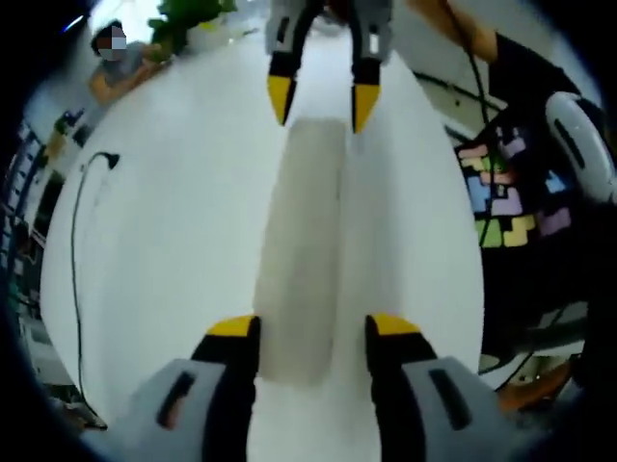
The z-distance from the camera to point column 166, row 359 is 5.0 in.
The z-distance from the camera to point column 152, row 200 is 7.7 in.
The vector from point column 383, row 187 to point column 332, row 380 has a length of 7.1 in.
